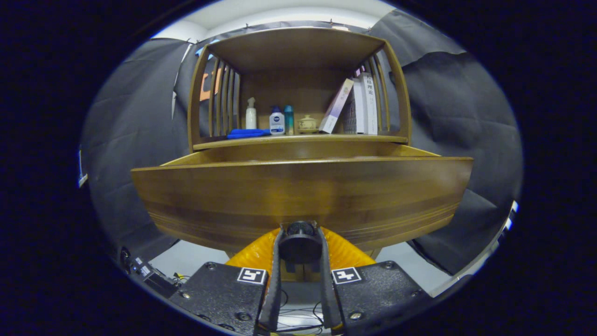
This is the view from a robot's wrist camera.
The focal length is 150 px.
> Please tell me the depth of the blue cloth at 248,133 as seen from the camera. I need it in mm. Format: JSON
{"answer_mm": 496}
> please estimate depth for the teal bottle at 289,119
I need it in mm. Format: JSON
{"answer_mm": 607}
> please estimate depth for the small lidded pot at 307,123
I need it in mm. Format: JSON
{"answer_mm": 555}
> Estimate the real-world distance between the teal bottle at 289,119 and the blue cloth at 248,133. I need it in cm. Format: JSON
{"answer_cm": 20.1}
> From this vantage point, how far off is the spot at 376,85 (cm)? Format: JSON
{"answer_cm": 39.3}
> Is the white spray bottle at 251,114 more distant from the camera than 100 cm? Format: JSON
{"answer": false}
